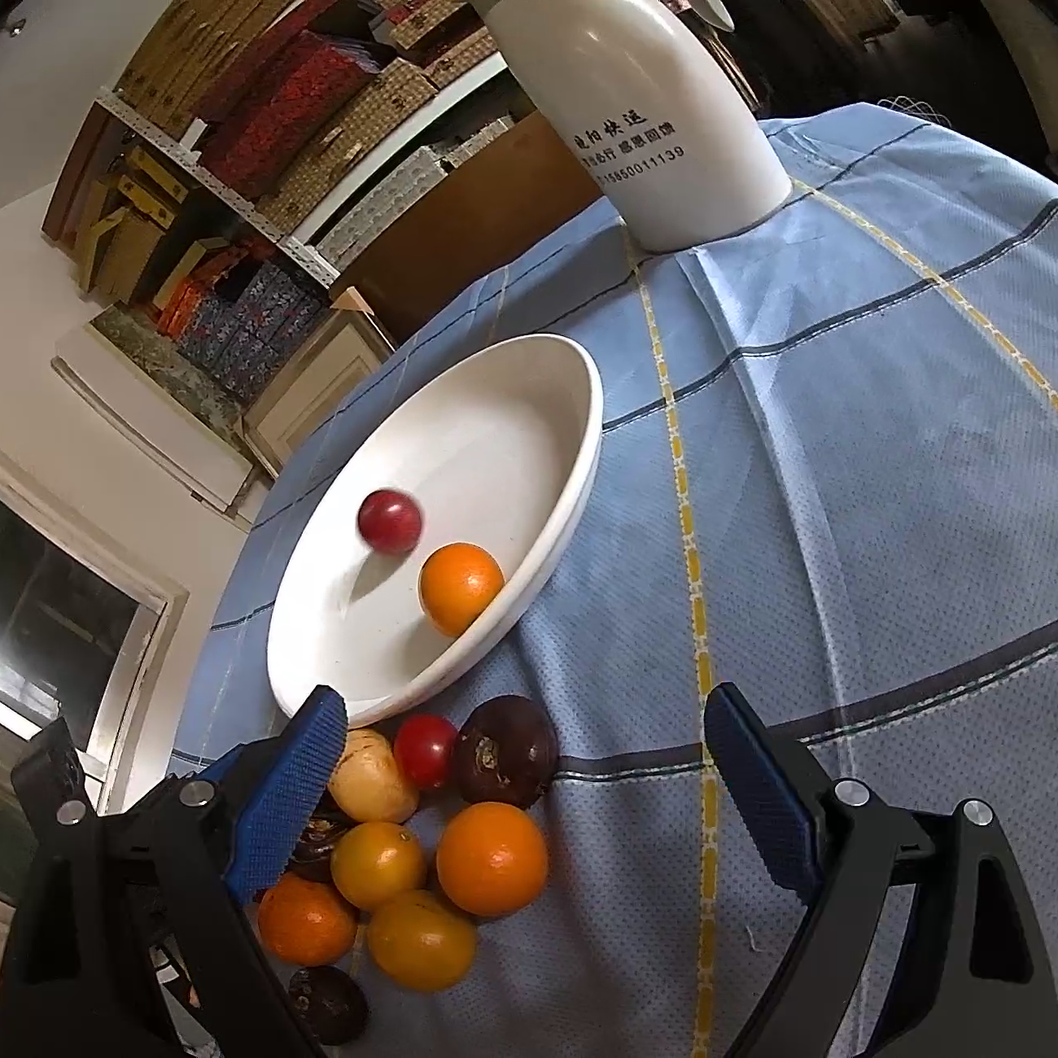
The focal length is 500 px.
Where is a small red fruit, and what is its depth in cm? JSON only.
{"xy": [391, 523], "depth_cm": 27.2}
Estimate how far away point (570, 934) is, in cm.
12.1
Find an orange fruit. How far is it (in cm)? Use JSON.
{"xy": [490, 857], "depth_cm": 12.5}
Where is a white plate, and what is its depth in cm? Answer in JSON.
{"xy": [494, 449], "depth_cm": 29.4}
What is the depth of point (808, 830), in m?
0.061
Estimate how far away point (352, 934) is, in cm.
16.1
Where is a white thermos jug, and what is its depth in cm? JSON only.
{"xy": [644, 148], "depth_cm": 23.9}
